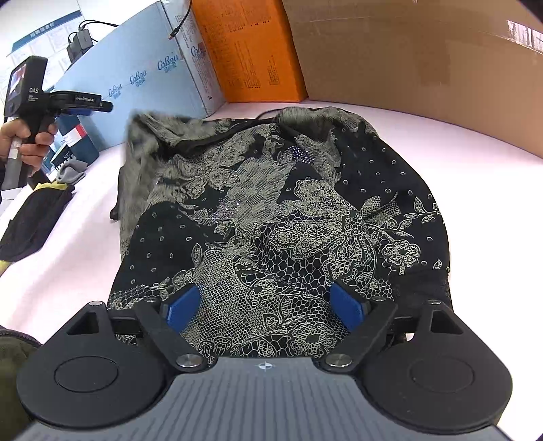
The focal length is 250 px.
As the crow flies, the pink table at (85, 258) to the point at (363, 310) is 29.7 cm.
Relative to the camera, the pink table at (85, 258) sits at a depth of 24.2 cm.
Looking through the camera, the brown cardboard box at (424, 51) is about 21.0 cm away.
Measured from the camera, the point at (173, 251) is 18.7 cm away.
The point at (198, 414) sits 3.8 cm from the camera.
